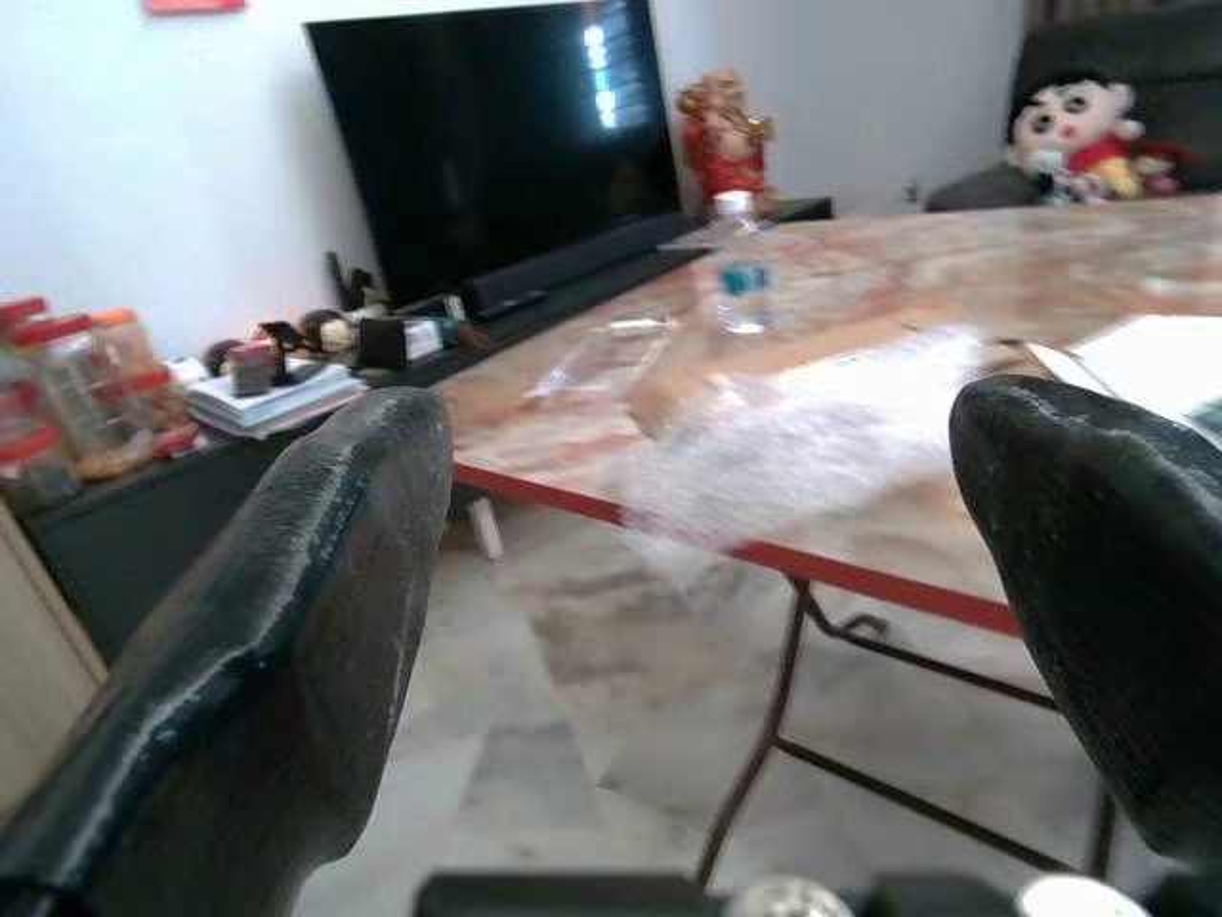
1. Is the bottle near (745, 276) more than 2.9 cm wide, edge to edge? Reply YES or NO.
YES
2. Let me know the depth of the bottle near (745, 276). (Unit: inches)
29.2 in
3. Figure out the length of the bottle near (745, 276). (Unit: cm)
13.5 cm
